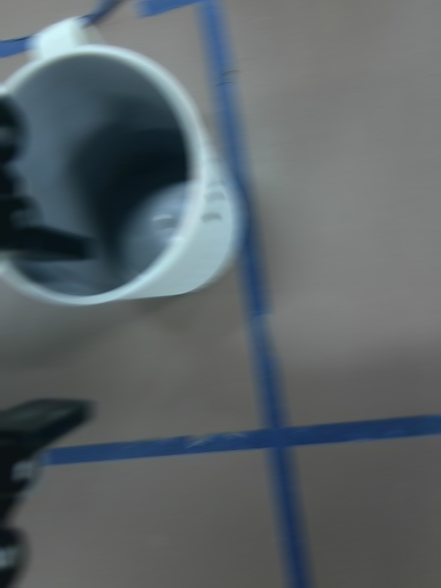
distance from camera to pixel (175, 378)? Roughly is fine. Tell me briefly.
Maybe 23 cm.
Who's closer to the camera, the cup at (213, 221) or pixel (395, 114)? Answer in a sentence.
That's the cup at (213, 221).
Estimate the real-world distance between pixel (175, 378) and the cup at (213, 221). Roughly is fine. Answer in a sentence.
It's about 10 cm.
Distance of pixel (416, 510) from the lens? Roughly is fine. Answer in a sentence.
It's roughly 21 cm from the lens.
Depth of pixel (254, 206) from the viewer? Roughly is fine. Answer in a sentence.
It's roughly 22 cm from the lens.
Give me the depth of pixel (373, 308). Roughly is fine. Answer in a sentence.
I'd say 21 cm.
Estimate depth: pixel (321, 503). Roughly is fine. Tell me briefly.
Around 22 cm.
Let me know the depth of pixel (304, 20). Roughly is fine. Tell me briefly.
Roughly 22 cm from the viewpoint.
